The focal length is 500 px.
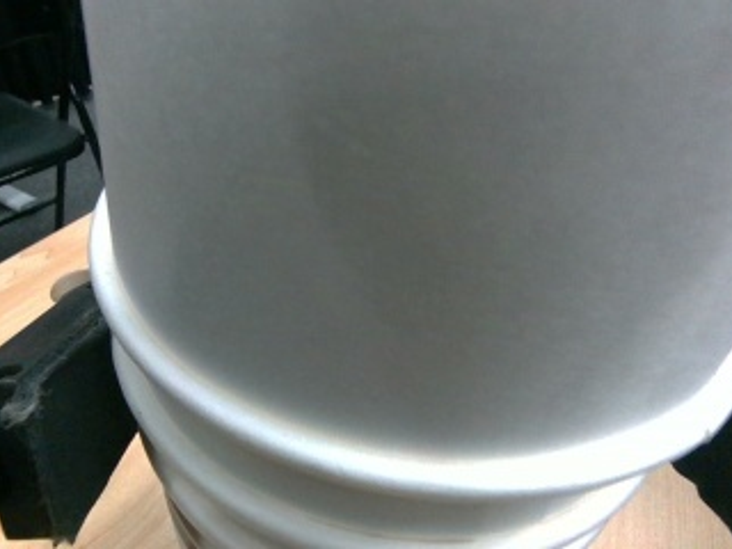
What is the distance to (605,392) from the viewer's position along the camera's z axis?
47 mm

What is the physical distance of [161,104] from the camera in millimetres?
39

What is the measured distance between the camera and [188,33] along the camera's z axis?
0.114 ft

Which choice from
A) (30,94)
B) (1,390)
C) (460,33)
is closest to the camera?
(460,33)

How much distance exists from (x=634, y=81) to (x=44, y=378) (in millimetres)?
70

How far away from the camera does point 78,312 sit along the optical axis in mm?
73

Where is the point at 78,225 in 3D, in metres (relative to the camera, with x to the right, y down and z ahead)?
(-0.287, -0.049, 0.479)

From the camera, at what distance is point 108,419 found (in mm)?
74

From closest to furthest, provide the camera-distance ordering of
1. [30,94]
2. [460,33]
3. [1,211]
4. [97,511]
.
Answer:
[460,33], [97,511], [1,211], [30,94]

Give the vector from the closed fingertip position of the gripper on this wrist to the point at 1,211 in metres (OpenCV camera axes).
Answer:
(-1.102, -0.197, 1.310)

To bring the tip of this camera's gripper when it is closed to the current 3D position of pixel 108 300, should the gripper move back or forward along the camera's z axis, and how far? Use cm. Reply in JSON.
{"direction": "back", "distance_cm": 5.9}

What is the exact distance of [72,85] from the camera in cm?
113.2

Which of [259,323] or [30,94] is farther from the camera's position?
[30,94]

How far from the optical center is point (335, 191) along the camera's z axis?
0.037 m

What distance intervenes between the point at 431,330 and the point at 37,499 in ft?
0.194

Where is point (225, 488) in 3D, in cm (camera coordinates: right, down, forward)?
(-1.6, 2.5, 5.6)

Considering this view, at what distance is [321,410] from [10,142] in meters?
1.198

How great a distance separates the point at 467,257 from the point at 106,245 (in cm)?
4.5

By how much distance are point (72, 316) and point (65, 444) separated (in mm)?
19

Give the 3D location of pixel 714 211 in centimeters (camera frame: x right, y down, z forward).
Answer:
(2.6, -0.5, 3.8)

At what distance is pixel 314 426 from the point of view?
0.047 m

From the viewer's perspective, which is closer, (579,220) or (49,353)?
(579,220)

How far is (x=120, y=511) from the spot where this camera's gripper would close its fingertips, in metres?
0.251

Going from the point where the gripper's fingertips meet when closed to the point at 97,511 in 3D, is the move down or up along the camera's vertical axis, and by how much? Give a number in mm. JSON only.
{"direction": "down", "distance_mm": 128}

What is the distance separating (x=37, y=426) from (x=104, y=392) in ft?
0.041

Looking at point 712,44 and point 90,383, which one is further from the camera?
point 90,383

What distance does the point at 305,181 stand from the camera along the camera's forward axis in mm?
37
